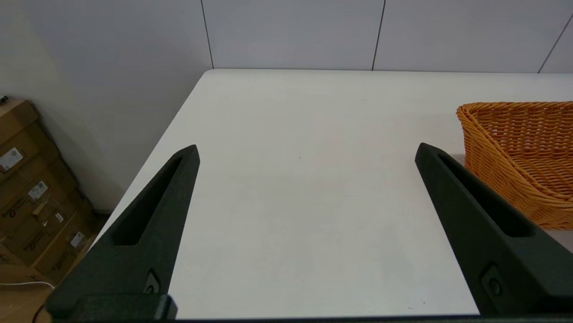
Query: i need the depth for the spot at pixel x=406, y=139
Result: 0.493 meters
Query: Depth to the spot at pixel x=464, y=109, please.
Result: 0.393 meters
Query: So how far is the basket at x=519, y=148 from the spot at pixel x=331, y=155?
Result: 0.276 meters
